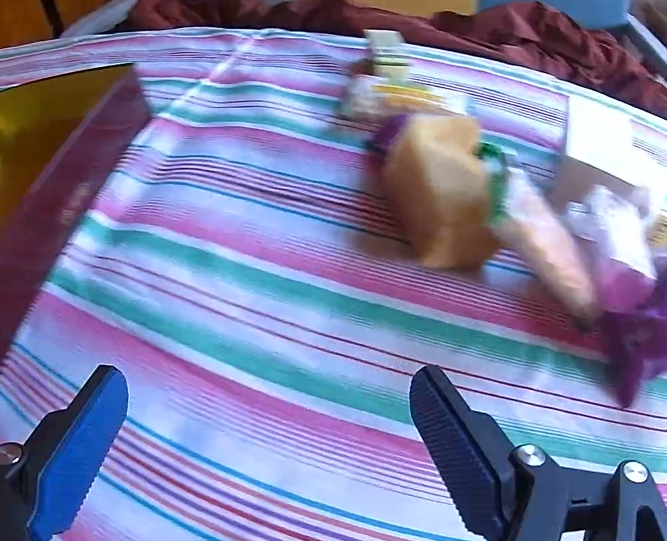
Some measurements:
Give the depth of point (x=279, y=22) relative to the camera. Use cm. Maybe 44.7 centimeters.
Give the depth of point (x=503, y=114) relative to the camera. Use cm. Maybe 32.2 centimeters.
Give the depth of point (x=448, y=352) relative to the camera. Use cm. Maybe 19.2 centimeters.
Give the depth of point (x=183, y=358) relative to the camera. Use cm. Maybe 18.4 centimeters.
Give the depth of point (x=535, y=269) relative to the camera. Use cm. Maybe 18.0 centimeters.
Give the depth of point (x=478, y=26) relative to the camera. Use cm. Maybe 48.2 centimeters.
